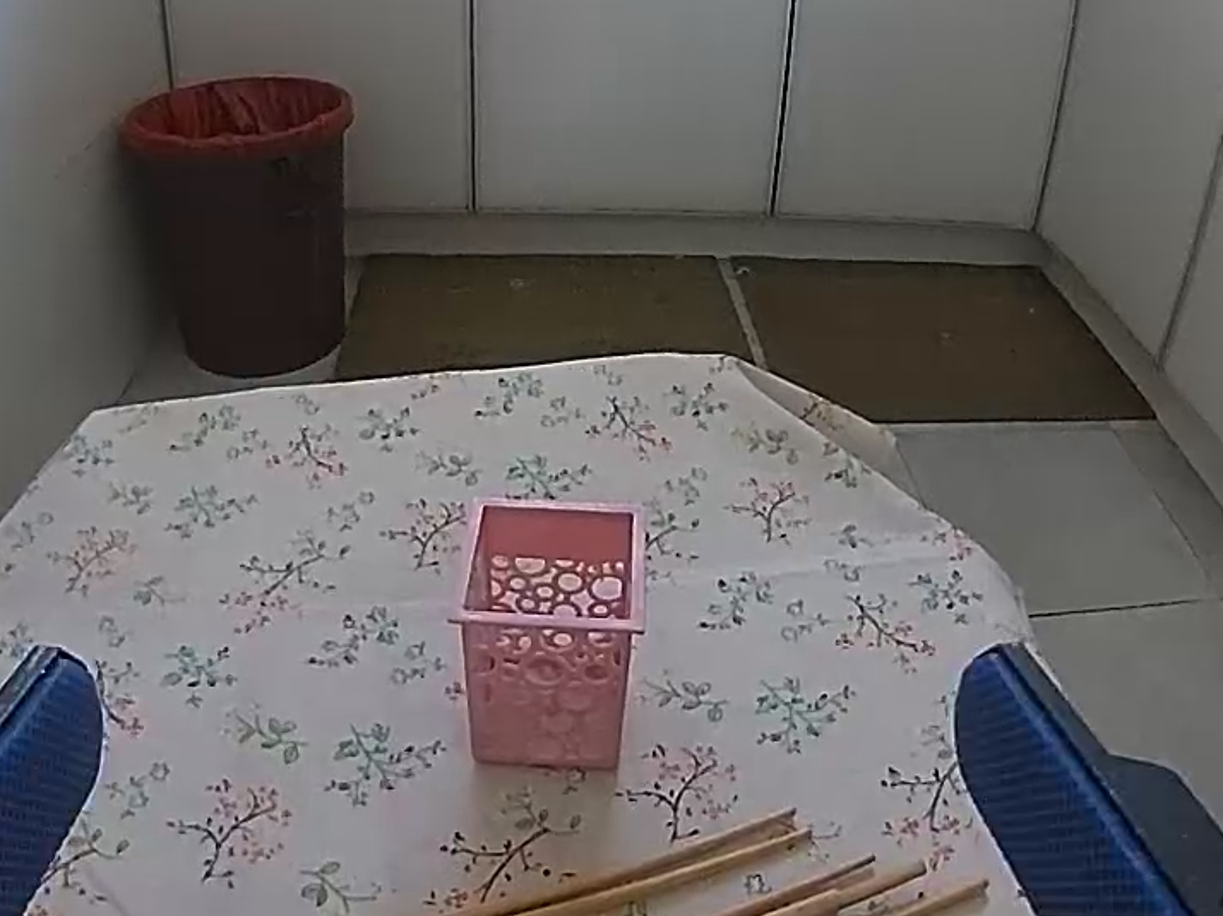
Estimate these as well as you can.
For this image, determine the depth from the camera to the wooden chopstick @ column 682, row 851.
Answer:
16.2 inches from the camera.
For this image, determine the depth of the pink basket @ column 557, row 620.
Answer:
15.9 inches from the camera.
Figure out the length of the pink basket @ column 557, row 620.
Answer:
About 4.7 inches.
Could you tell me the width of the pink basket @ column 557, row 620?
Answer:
About 2.7 inches, judging by the image.
